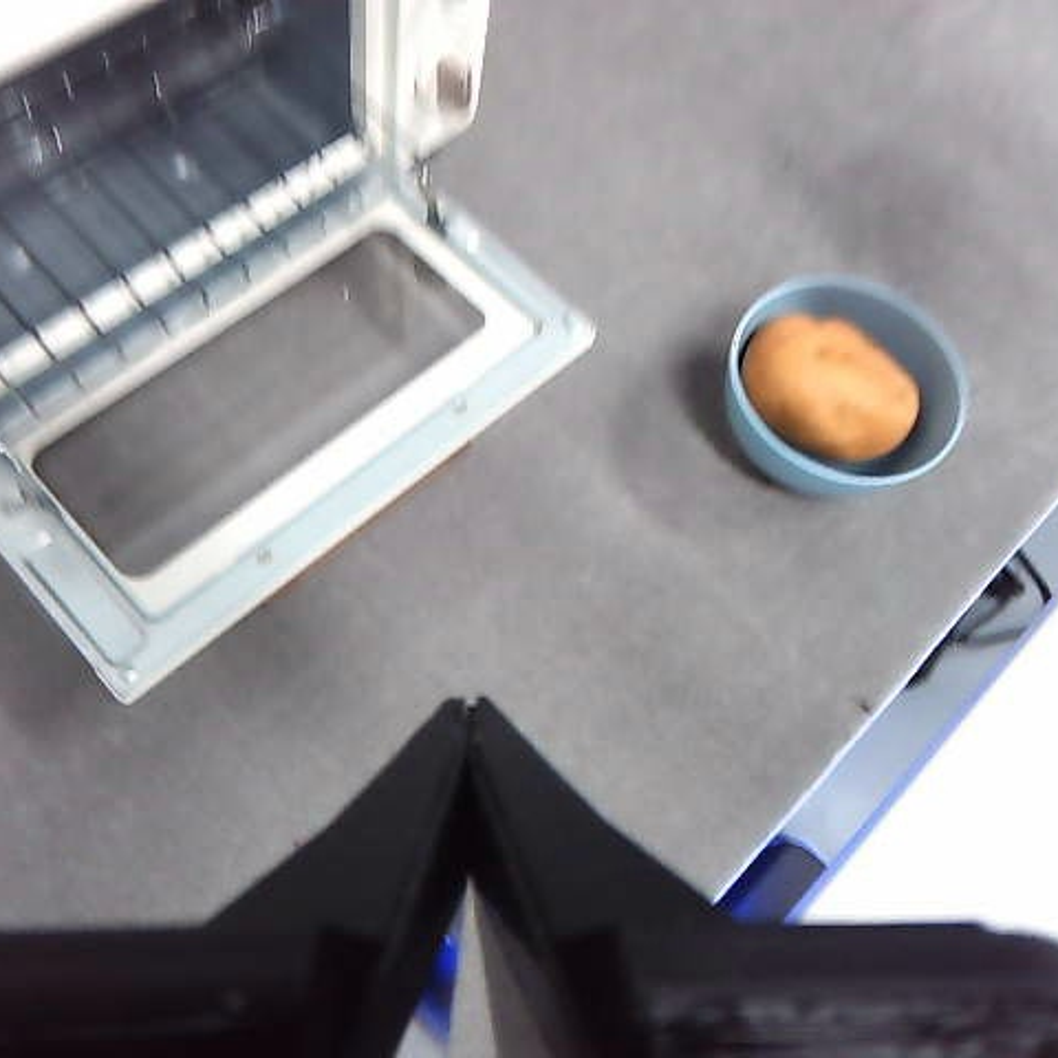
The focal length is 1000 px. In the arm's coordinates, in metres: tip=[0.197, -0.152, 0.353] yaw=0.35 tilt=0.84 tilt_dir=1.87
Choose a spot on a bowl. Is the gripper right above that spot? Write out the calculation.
Bowl: pixel (847, 389)
Spot straight below the gripper: (429, 976)
Offset right in the picture ≈ 0.206 m
Offset up in the picture ≈ 0.266 m
Picture right, in the arm's axes = (cos(yaw), sin(yaw)) = (cos(0.35), sin(0.35)) = (0.939, 0.343)
Picture up, in the arm's axes = (-sin(yaw), cos(yaw)) = (-0.343, 0.939)
Move = offset right * picture right + offset up * picture up = 0.206 * (0.939, 0.343) + 0.266 * (-0.343, 0.939) = (0.102, 0.320) m
Target = tip + move = (0.197, -0.152) + (0.102, 0.320) = (0.299, 0.168) m
Length of the move = sqrt(0.102^2 + 0.320^2) = 0.336 m
Lined up (within 0.02 m)? 0.336 >= 0.02, so no
